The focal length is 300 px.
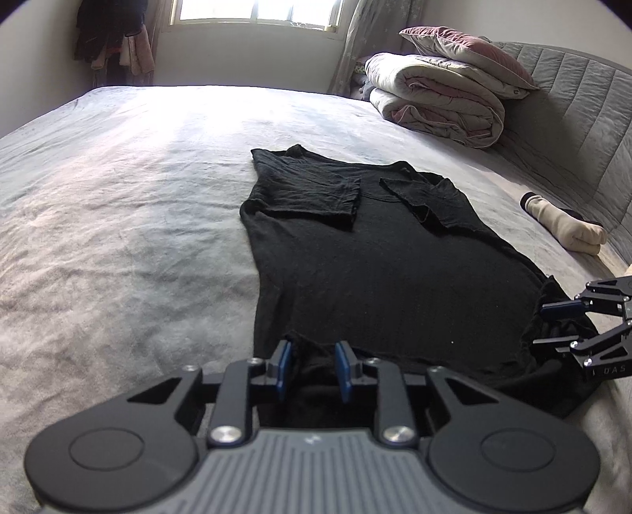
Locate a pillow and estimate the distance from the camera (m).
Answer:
(462,45), 0.728 m

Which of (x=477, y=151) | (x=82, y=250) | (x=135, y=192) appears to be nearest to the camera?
(x=82, y=250)

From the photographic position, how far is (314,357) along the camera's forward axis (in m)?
0.166

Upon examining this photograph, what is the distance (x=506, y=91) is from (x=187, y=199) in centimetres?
128.5

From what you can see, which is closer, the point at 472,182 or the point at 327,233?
the point at 327,233

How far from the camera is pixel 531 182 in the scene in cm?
73.0

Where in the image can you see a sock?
(565, 227)

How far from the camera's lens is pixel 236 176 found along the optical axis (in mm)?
354

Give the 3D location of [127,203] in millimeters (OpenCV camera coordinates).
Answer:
(-203, -83, 273)

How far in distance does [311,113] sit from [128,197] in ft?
2.253

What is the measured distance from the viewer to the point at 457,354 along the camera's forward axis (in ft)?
0.629

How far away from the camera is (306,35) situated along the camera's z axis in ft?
5.899

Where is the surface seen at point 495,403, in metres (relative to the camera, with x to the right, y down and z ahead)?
(0.052, 0.035, 0.066)

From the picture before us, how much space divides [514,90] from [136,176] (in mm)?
1358

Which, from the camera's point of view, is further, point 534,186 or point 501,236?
point 534,186

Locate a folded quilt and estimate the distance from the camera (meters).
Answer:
(439, 103), 0.873 meters

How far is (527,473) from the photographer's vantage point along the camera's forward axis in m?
0.038

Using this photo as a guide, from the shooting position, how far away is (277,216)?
11.67 inches

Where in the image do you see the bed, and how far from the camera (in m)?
[118,206], 0.266 m

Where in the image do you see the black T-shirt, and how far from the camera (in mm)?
[379, 253], 271 mm

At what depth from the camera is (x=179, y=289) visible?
198mm

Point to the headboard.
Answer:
(581, 118)

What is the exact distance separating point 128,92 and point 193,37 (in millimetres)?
1300
